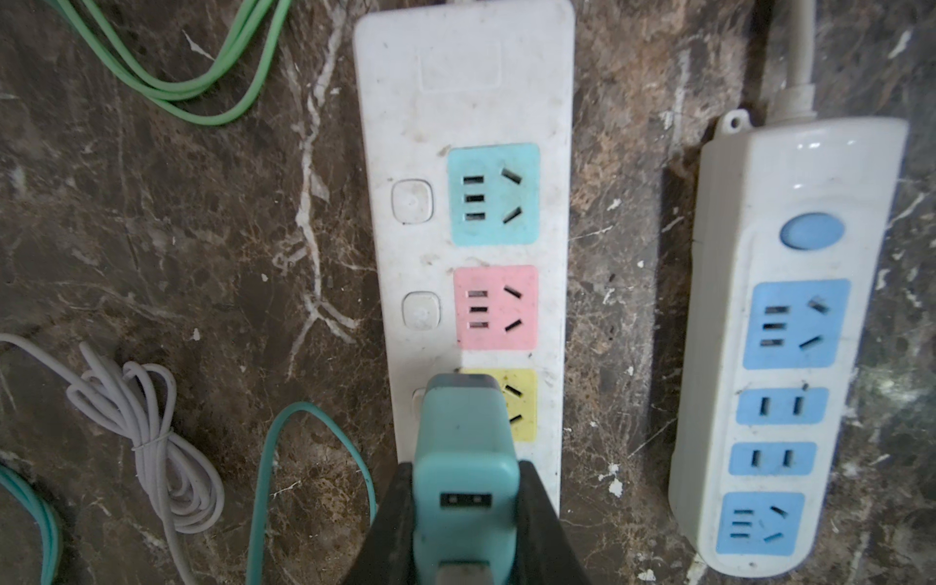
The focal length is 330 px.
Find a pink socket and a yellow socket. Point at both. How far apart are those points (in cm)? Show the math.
Pink socket: pixel (496, 307), depth ≈ 13.4 cm
Yellow socket: pixel (522, 405), depth ≈ 14.3 cm
Difference in the image plane ≈ 4.2 cm
Depth difference = 14.3 - 13.4 = 0.9 cm
Straight-line distance = √(difference in the image plane² + depth difference²) = √(4.2² + 0.9²) = 4.3 cm
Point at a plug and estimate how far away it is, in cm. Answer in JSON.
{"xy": [463, 445], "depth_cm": 8.0}
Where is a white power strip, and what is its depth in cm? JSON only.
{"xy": [466, 76], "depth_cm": 11.5}
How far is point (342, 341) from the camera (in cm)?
17.9
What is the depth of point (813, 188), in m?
0.114
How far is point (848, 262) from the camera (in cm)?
11.9
